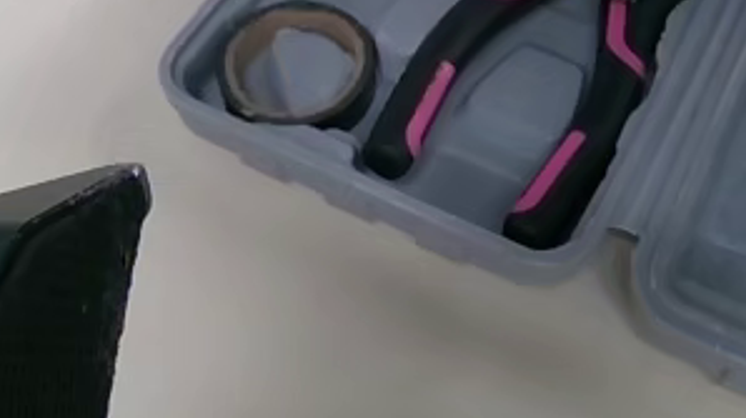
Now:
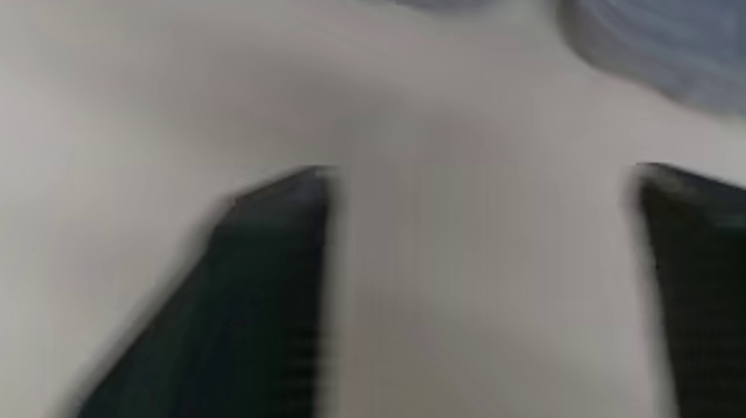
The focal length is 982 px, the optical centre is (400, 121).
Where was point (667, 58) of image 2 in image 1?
[708, 351]
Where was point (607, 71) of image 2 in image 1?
[659, 352]
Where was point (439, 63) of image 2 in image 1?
[512, 330]
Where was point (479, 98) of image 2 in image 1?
[543, 365]
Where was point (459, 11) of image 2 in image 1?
[534, 285]
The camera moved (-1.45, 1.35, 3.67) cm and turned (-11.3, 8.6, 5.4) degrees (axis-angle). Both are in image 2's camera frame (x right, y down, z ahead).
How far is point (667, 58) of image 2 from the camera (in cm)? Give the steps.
In image 1: (708, 351)
Lens distortion: small
Corrected for the turn = (708, 351) rotated by (11.3, -8.6, -5.4) degrees = (557, 127)
Disparity in x = 557 - 667 = -110 px
Pixels from centre = 557 - 400 = 157 px
Depth = (focal length * move right - pixels from centre * move ahead) / disparity = (982 * (-1.45) - 157 * 3.67) / (-110) = (-1423.9 - 576.19) / (-110) = -2000.09 / (-110) = 18.2 cm
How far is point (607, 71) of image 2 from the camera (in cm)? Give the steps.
In image 1: (659, 352)
Lens distortion: small
Corrected for the turn = (659, 352) rotated by (11.3, -8.6, -5.4) degrees = (512, 133)
Disparity in x = 512 - 607 = -95 px
Pixels from centre = 512 - 400 = 112 px
Depth = (focal length * move right - pixels from centre * move ahead) / disparity = (982 * (-1.45) - 112 * 3.67) / (-95) = (-1423.9 - 411.04) / (-95) = -1834.94 / (-95) = 19.3 cm
